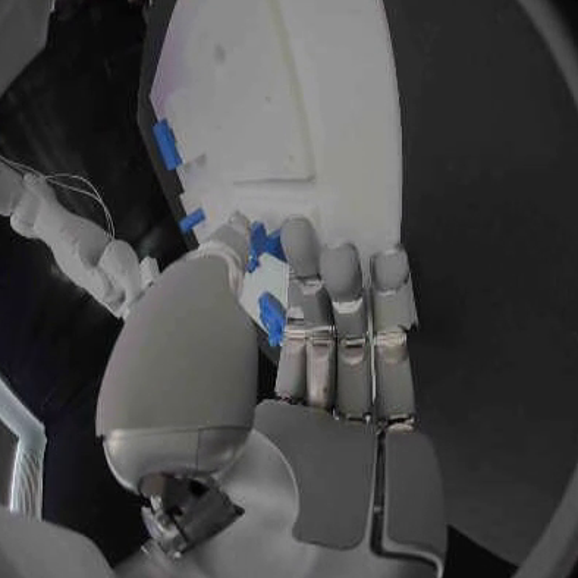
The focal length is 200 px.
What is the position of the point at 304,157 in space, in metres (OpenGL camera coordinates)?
(0.009, 0.059, -0.104)

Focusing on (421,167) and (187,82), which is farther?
(187,82)

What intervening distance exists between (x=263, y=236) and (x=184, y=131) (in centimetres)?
15.1

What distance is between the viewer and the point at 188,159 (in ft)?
0.669

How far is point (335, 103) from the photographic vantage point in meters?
0.081

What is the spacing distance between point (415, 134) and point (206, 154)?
0.683ft

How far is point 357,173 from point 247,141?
0.270 ft

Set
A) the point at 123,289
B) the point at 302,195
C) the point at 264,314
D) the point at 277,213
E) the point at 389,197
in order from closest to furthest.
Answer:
the point at 389,197, the point at 302,195, the point at 277,213, the point at 264,314, the point at 123,289

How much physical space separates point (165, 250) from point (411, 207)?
1081mm

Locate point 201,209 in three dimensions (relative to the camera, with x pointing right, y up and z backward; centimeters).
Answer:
(-12.3, 9.1, -25.9)

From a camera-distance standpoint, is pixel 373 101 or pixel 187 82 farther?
pixel 187 82

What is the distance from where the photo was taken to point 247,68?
0.302 feet

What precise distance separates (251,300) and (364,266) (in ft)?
0.773

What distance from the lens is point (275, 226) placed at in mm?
163

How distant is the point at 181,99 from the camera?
0.511ft

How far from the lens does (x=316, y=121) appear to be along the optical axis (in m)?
0.093

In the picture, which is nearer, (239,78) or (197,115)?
(239,78)

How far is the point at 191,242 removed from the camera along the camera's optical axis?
0.510m

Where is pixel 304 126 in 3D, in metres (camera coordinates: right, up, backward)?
(0.010, 0.071, -0.097)

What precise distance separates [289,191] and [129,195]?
0.981 m

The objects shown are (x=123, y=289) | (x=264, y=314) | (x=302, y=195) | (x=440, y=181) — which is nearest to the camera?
(x=440, y=181)

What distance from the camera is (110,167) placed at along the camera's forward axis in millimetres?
627

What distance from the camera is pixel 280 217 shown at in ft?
0.501
